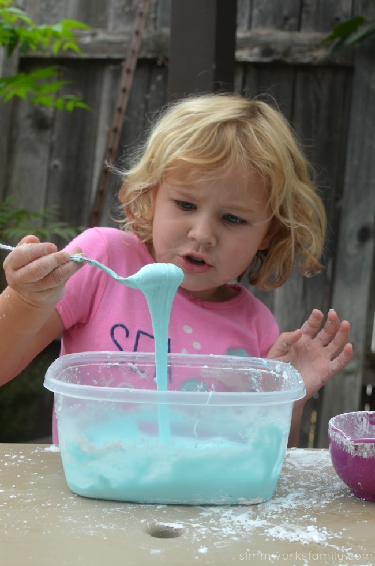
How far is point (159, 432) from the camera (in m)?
1.514
